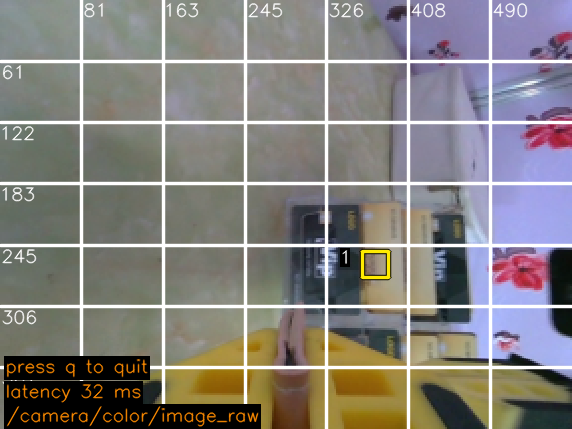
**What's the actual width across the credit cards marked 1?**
31 millimetres

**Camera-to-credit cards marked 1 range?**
282 millimetres

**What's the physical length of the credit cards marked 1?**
87 millimetres

